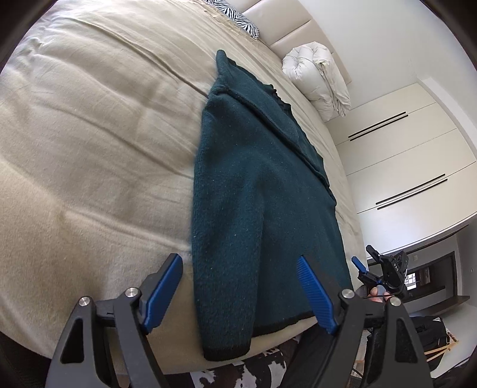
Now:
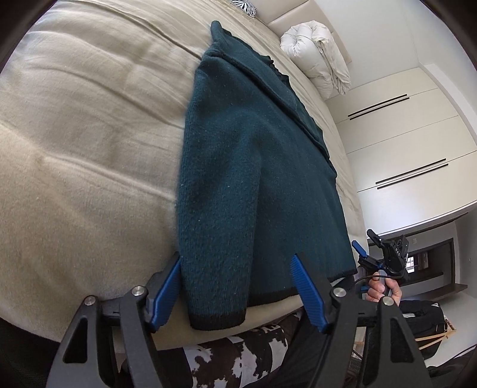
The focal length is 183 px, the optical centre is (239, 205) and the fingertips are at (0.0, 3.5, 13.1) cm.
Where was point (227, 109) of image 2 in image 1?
[232, 151]
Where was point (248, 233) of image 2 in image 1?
[253, 277]
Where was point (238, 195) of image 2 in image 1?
[243, 243]
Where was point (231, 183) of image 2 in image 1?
[237, 232]
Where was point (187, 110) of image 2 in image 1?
[196, 159]
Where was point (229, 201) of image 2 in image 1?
[236, 249]
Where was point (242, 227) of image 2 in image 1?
[247, 272]
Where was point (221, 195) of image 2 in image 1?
[229, 244]
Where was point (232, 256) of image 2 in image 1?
[240, 298]
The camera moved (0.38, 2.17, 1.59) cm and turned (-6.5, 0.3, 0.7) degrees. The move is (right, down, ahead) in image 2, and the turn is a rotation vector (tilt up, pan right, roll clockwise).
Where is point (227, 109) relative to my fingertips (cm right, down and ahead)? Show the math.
Same point in image 1: (232, 151)
Lens distortion: too large to triangulate
Depth by eye ≈ 18.0 cm
Right of the camera ≈ -1.3 cm
Down from the camera ≈ -10.5 cm
From the fingertips = (right, down, depth) − fingertips = (-1.3, -10.5, 18.0) − (0.0, 3.5, 13.1) = (-1.3, -14.0, 4.9) cm
If I closed now, would that point be between the fingertips? no
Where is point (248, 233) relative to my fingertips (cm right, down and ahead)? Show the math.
Same point in image 1: (253, 277)
Lens distortion: too large to triangulate
Depth by eye ≈ 12.6 cm
Right of the camera = (x − centre x) × depth ÷ focal length = (248 − 239) × 12.6 ÷ 183 = 0.6 cm
Down from the camera = (y − centre y) × depth ÷ focal length = (233 − 205) × 12.6 ÷ 183 = 1.9 cm
From the fingertips = (right, down, depth) − fingertips = (0.6, 1.9, 12.6) − (0.0, 3.5, 13.1) = (0.6, -1.6, -0.5) cm
If I closed now, would that point be between the fingertips? maybe
